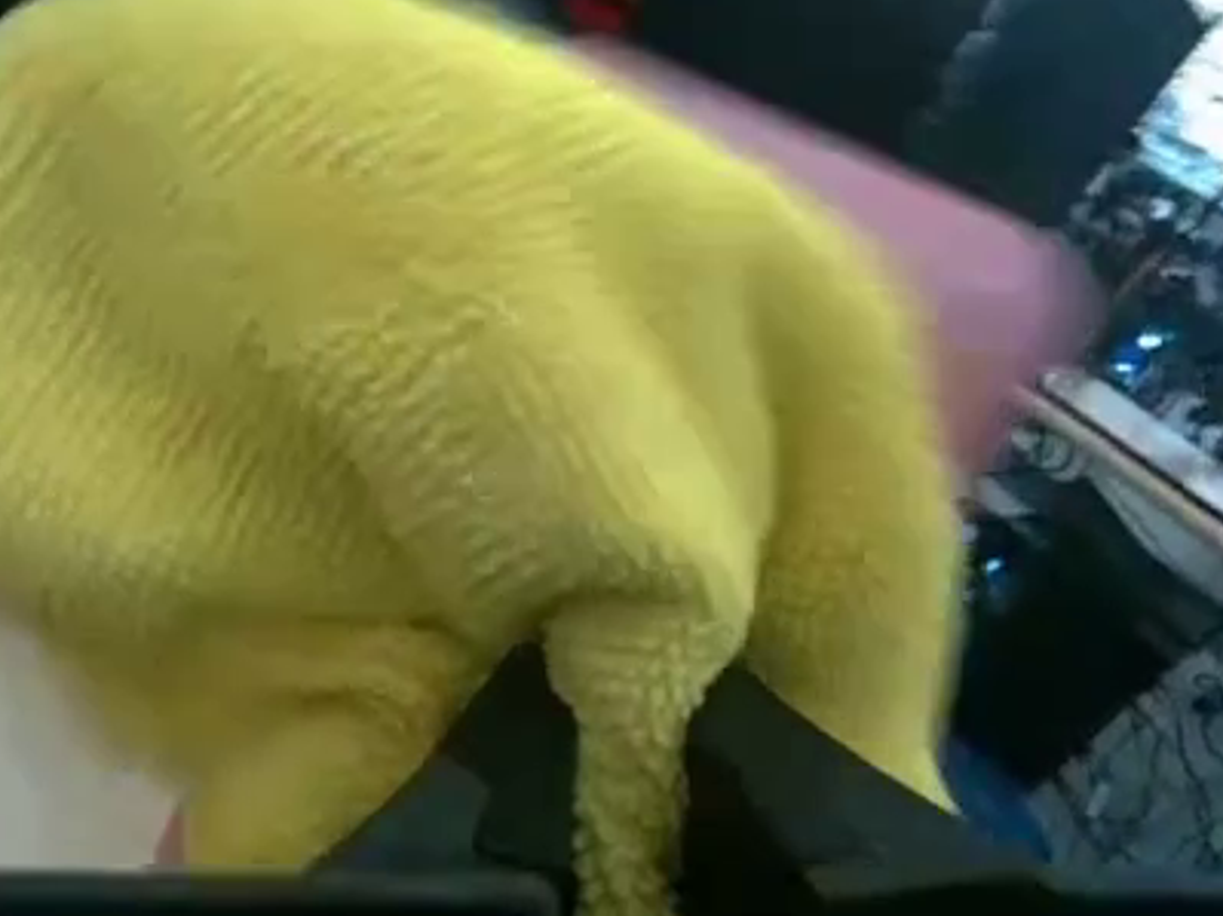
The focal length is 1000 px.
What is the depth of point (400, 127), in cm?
8.7
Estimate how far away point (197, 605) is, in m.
0.093
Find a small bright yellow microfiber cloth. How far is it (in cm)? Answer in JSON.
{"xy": [308, 350], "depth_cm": 8.7}
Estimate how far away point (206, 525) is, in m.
0.091
